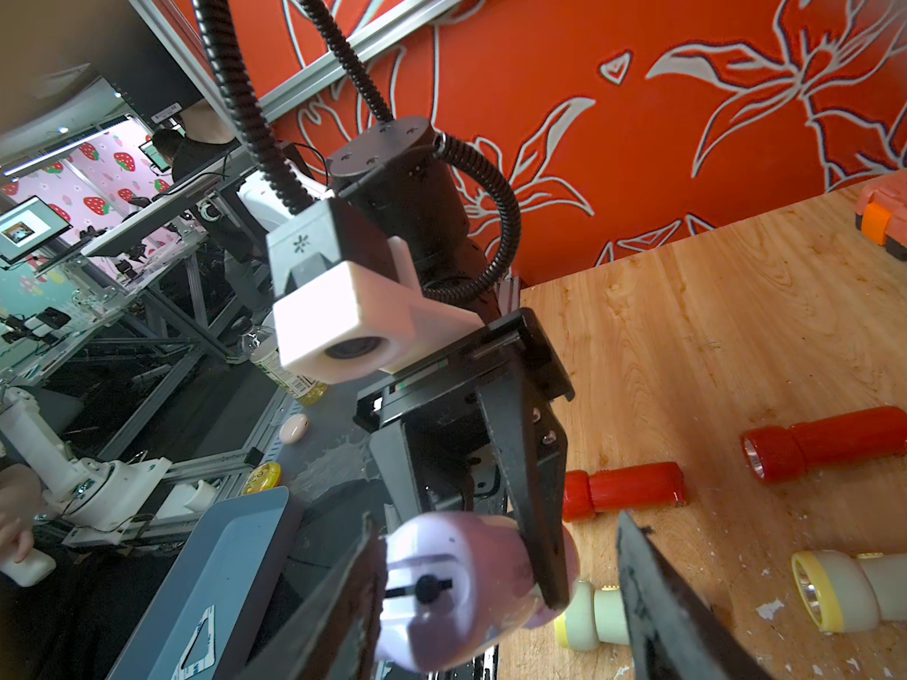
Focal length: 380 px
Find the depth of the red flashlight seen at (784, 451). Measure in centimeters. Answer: 32.9 cm.
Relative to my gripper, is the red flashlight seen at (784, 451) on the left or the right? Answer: Right.
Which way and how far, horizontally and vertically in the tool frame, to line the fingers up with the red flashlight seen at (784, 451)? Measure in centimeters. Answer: 24.5 cm to the right and 14.6 cm down.
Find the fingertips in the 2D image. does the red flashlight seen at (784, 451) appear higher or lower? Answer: Higher.
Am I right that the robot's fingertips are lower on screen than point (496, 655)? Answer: No.
